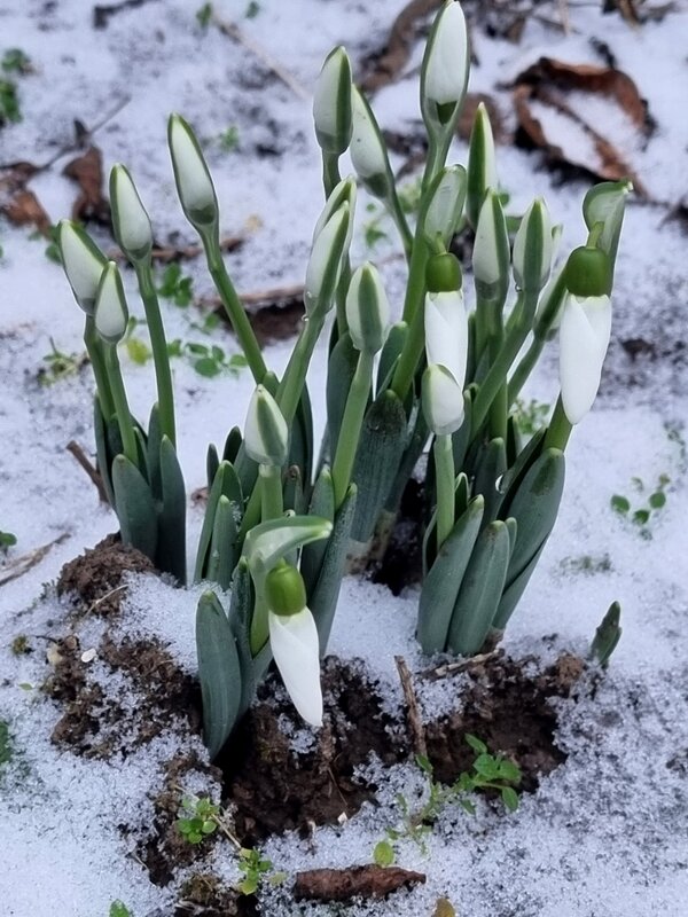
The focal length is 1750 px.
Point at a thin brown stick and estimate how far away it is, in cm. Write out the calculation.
Pixel: (412, 708)
Opposite edges: (399, 656), (423, 757)
Size in the image = √((423 - 399)² + (757 - 656)²) = 104 px
True size ≈ 2.0 cm
Depth = focal length · true size / size in the image = 1750 · 2.0 / 104 = 33.7 cm
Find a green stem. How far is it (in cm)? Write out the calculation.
Pixel: (157, 350)
Opposite edges: (143, 260), (173, 444)
Size in the image = √((173 - 143)² + (444 - 260)²) = 186 px
True size ≈ 3.4 cm
Depth = focal length · true size / size in the image = 1750 · 3.4 / 186 = 32.0 cm
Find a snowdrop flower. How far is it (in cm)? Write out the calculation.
Pixel: (295, 640)
Opposite edges: (279, 563), (312, 725)
Size in the image = √((312 - 279)² + (725 - 563)²) = 165 px
True size ≈ 2.6 cm
Depth = focal length · true size / size in the image = 1750 · 2.6 / 165 = 27.6 cm
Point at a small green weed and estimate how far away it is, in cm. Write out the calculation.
Pixel: (447, 796)
Opposite edges: (373, 851), (508, 760)
Size in the image = √((508 - 373)² + (851 - 760)²) = 163 px
True size ≈ 3.1 cm
Depth = focal length · true size / size in the image = 1750 · 3.1 / 163 = 33.3 cm
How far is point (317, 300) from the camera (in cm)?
29.5
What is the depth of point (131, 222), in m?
0.31
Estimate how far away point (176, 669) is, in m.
0.33
